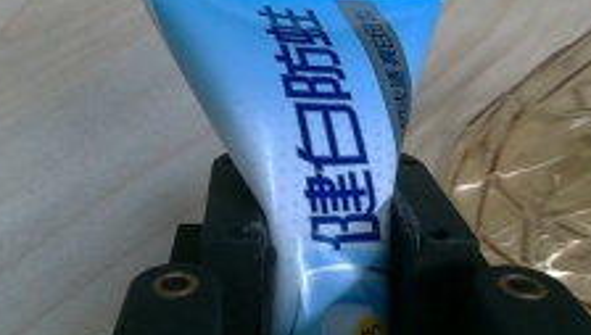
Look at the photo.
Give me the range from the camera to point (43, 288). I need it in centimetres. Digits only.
12.9
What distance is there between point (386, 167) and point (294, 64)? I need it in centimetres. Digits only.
2.1
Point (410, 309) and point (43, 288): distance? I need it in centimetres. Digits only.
8.9
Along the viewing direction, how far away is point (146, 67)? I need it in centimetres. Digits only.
15.1
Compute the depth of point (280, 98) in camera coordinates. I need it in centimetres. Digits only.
8.5
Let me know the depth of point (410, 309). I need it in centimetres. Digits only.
7.9
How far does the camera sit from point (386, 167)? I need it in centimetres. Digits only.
8.6
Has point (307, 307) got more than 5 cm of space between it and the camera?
yes
